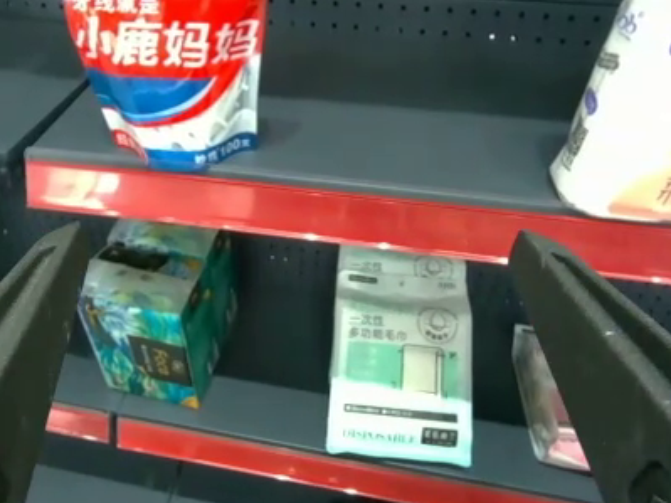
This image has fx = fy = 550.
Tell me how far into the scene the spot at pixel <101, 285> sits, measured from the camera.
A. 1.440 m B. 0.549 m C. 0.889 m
B.

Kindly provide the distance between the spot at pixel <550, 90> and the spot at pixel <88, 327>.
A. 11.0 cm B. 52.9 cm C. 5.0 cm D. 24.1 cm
B.

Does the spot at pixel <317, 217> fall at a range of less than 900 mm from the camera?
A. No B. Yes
B.

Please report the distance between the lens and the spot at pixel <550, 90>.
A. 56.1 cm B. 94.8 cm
A.

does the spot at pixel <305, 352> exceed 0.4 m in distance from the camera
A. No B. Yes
B.

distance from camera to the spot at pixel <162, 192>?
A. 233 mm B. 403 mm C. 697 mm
B.

